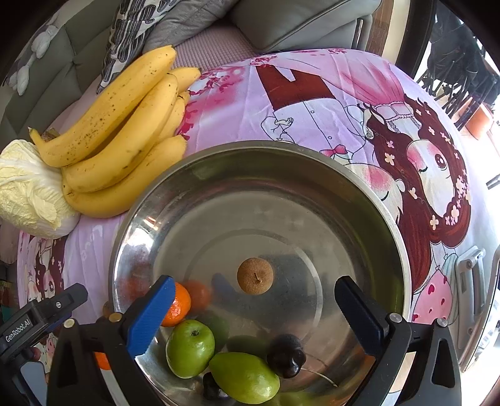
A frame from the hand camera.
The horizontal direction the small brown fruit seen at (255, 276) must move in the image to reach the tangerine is left.
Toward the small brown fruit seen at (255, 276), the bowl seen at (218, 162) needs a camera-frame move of 1.1 inches right, 3.2 inches down and 0.9 inches back.
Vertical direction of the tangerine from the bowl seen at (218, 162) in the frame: down
